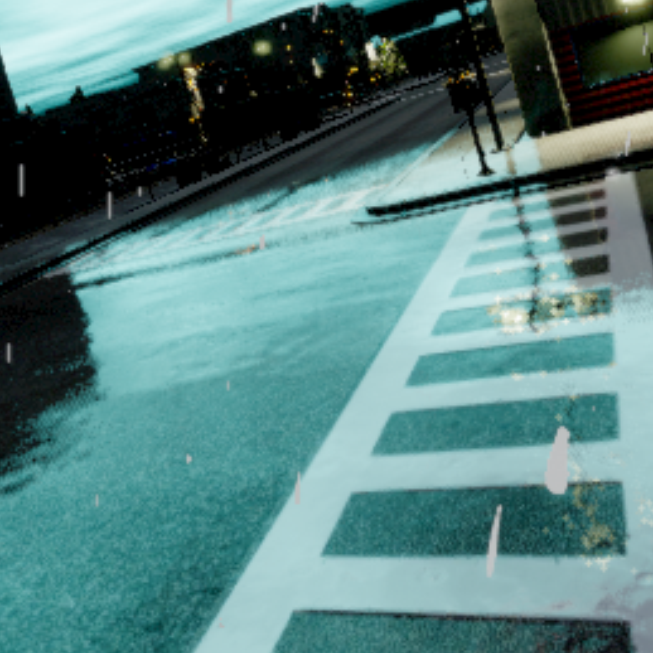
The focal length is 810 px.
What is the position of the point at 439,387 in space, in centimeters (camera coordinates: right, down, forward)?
(100, 51, 828)

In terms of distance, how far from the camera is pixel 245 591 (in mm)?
5759

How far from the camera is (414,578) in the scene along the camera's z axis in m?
5.51

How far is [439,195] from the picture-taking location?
17007 mm

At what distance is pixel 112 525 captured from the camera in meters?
7.09

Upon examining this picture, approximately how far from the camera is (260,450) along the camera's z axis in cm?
786

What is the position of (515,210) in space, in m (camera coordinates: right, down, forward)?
(3.21, -2.16, 14.99)

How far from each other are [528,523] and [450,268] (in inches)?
272

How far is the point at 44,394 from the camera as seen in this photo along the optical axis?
11440mm

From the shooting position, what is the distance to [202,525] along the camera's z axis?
6.74 metres

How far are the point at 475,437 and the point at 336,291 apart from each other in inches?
234

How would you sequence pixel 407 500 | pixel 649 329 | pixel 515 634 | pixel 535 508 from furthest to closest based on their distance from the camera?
pixel 649 329 → pixel 407 500 → pixel 535 508 → pixel 515 634

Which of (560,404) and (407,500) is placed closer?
(407,500)

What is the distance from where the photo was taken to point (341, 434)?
25.5 ft

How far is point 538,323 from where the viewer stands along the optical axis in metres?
9.27

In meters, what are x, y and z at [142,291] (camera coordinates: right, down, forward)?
(-4.03, -0.80, 17.12)

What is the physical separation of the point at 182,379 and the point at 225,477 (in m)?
3.24

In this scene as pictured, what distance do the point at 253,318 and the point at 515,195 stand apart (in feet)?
21.2

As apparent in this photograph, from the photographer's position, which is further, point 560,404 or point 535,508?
point 560,404

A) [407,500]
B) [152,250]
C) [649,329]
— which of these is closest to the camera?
[407,500]

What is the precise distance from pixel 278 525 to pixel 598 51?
1759 cm

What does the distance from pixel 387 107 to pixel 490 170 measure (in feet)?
166

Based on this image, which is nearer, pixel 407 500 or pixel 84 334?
pixel 407 500
